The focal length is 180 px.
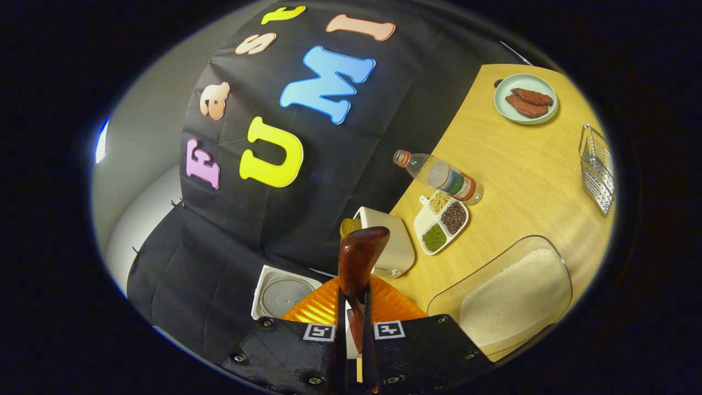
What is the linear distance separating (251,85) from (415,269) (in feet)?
3.392

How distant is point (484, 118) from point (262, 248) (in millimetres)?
1294

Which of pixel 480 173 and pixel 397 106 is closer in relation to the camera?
pixel 480 173

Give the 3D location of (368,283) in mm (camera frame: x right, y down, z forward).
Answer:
(12, 69, 115)

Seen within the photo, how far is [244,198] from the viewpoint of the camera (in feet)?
2.668

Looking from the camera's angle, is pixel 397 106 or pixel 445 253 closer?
pixel 445 253

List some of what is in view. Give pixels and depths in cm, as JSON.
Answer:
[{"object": "reddish-brown wooden spoon", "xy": [359, 264], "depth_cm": 9.5}]

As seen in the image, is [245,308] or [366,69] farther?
[245,308]

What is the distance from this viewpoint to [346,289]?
0.105m

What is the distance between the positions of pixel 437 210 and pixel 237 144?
88.1 cm

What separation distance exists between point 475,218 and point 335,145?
0.570 meters

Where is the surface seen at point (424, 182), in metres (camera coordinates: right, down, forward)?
(0.138, -0.039, 0.314)

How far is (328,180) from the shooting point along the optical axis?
75.9cm

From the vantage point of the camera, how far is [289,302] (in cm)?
46.8

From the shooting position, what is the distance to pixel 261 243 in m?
0.961

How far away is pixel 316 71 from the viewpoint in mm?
498

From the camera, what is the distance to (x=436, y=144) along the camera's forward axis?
0.626 m

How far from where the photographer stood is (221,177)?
2.488 feet
